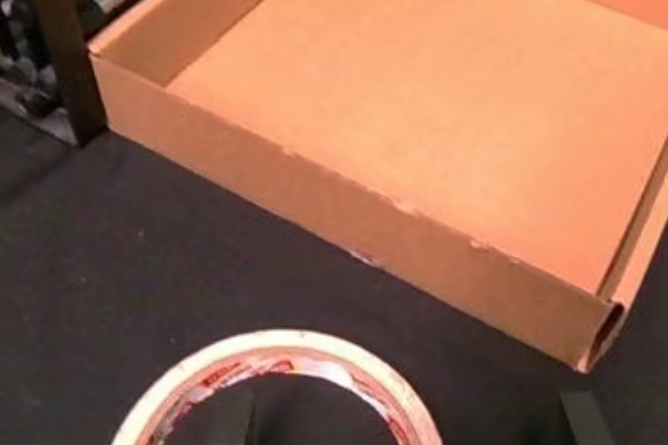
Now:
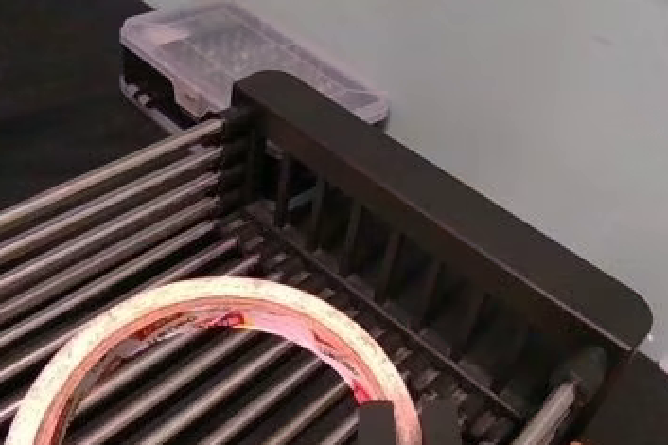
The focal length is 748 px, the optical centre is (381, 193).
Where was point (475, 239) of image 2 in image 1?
out of view
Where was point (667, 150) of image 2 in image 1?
out of view
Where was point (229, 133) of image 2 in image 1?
out of view
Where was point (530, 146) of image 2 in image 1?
out of view
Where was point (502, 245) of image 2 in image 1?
out of view
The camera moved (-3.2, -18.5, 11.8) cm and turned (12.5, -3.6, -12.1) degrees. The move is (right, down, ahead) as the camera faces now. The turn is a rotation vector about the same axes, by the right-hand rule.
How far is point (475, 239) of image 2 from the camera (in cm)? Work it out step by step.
Match in image 1: out of view, so can't triangulate
Estimated depth ≈ 29.8 cm
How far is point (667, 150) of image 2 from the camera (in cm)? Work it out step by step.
Match in image 1: out of view, so can't triangulate
Estimated depth ≈ 33.9 cm
